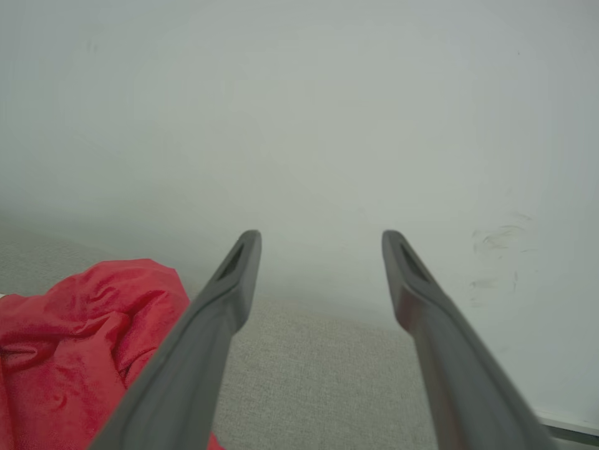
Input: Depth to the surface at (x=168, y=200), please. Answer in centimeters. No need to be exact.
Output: 58 cm
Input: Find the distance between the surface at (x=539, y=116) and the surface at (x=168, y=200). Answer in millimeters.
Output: 625 mm
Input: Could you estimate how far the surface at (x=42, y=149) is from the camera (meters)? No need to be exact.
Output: 0.58 m
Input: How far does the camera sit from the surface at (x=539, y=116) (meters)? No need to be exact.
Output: 0.41 m
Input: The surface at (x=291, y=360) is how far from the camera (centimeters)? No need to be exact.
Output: 34 cm
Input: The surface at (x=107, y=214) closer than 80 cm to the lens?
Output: yes
